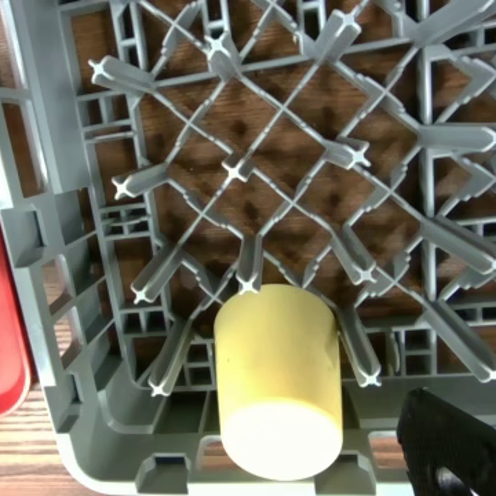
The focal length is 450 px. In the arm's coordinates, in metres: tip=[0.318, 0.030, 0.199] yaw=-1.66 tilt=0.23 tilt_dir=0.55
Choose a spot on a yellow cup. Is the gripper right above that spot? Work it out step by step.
Yellow cup: pixel (277, 372)
Going straight down, the gripper lands at: (234, 230)
Gap right in the image ≈ 0.026 m
Gap up in the image ≈ -0.050 m
Image right, in the arm's axes = (cos(yaw), sin(yaw)) = (cos(-1.66), sin(-1.66)) = (-0.089, -0.996)
Image up, in the arm's axes = (-sin(yaw), cos(yaw)) = (0.996, -0.089)
Move = gap right × image right + gap up × image up = 0.026 × (-0.089, -0.996) + (-0.050) × (0.996, -0.089) = (-0.052, -0.021) m
Target = tip + move = (0.318, 0.030) + (-0.052, -0.021) = (0.266, 0.009) m
Length of the move = √((-0.052)² + (-0.021)²) = 0.056 m
Lined up (within 0.02 m)? 0.056 ≥ 0.02, so no
